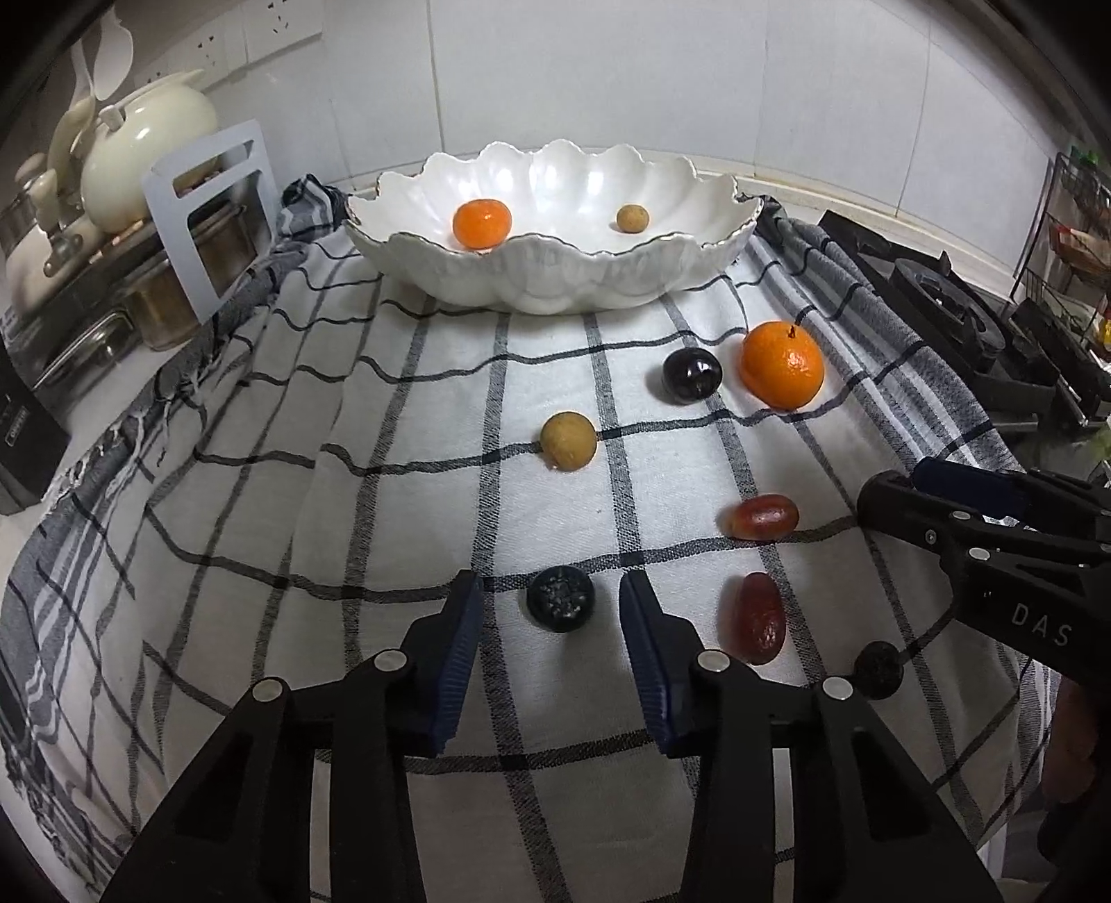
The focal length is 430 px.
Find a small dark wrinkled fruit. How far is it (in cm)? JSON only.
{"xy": [692, 371], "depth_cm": 18.3}
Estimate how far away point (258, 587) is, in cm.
14.1
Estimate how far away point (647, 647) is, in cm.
8.6
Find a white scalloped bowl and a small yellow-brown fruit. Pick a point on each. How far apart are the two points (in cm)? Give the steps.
White scalloped bowl: at (564, 258), depth ≈ 16.6 cm
Small yellow-brown fruit: at (569, 440), depth ≈ 16.3 cm
Gap across the image ≈ 7.9 cm
Depth gap = 16.6 - 16.3 = 0.3 cm
Straight-line distance = √(gap across the image² + depth gap²) = √(7.9² + 0.3²) = 7.9 cm
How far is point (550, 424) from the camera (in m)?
0.167
